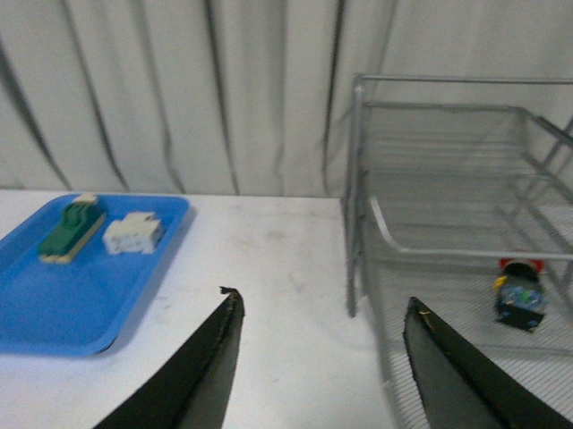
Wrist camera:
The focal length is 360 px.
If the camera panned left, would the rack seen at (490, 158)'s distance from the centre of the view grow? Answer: Yes
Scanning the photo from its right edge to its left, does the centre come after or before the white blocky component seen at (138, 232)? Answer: Before
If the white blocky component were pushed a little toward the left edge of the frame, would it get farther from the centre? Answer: Yes
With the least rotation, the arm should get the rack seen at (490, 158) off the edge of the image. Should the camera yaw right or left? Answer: Left
